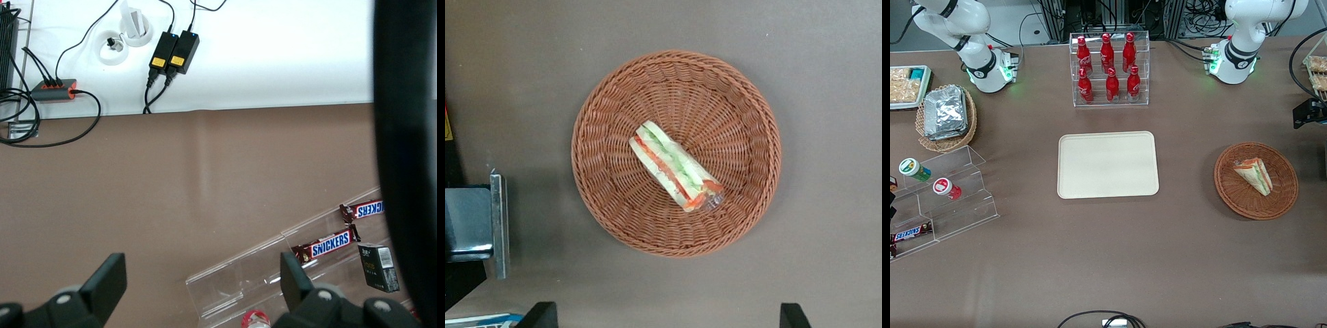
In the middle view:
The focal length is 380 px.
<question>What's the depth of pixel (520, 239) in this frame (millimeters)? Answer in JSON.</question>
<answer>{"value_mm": 643}</answer>
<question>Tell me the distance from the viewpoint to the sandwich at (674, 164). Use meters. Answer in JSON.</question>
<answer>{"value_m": 0.489}</answer>
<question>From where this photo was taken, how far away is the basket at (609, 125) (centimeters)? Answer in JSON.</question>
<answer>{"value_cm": 57.2}</answer>
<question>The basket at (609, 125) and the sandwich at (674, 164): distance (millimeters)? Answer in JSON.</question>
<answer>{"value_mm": 138}</answer>
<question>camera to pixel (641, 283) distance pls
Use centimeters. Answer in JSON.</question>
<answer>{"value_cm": 63.7}</answer>
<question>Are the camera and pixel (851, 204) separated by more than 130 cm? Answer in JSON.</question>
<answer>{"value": false}</answer>
